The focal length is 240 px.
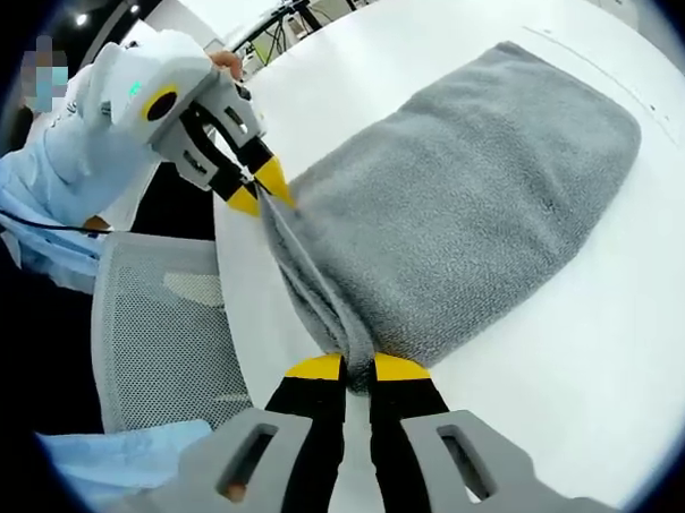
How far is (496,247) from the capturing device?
0.381 feet

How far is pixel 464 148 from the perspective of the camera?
13.8 cm

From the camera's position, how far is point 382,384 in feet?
0.27

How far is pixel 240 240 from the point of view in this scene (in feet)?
0.86

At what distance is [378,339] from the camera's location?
0.13 m

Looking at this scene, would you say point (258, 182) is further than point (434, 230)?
Yes

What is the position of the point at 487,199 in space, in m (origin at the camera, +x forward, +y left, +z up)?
(0.123, -0.087, 0.034)

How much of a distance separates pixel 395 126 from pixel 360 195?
0.231ft

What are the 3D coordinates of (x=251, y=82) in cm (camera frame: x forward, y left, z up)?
(47.1, 24.3, 45.2)

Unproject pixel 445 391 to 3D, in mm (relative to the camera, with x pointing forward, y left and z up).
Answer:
(125, -64, -86)

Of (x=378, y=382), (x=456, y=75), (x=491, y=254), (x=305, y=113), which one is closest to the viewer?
(x=378, y=382)

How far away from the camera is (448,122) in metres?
0.14

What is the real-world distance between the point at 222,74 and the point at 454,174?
185 millimetres

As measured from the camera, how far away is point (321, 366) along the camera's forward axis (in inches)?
3.70

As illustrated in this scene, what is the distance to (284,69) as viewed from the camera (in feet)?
1.28

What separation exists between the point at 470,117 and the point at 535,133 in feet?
0.17

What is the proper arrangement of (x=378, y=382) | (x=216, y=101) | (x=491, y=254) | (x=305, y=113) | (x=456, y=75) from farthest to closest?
(x=305, y=113) → (x=456, y=75) → (x=216, y=101) → (x=491, y=254) → (x=378, y=382)

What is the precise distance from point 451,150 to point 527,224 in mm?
73

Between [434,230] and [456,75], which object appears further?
[456,75]

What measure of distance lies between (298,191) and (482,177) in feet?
0.48

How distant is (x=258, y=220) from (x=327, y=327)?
16.8 centimetres

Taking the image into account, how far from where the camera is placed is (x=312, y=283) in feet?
0.50
